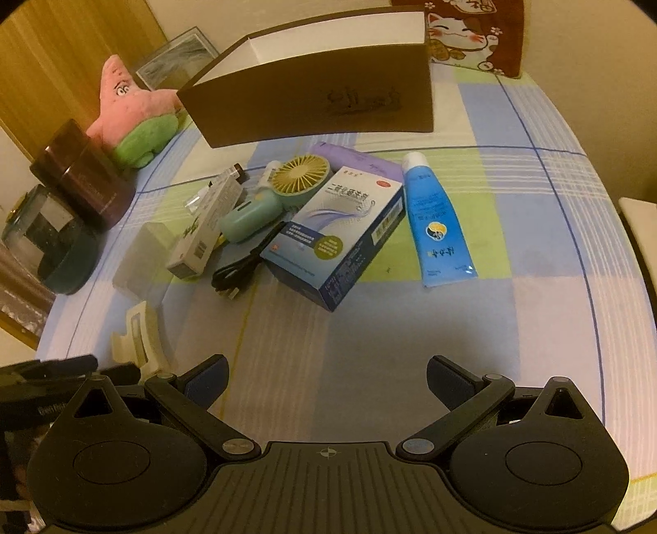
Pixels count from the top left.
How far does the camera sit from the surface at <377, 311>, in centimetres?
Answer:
23.5 cm
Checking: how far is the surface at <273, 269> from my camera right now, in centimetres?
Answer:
25.1 cm
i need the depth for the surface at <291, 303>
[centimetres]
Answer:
26.0 cm
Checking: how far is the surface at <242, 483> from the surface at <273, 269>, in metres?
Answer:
0.214 m
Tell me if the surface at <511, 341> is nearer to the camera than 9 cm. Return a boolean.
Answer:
False
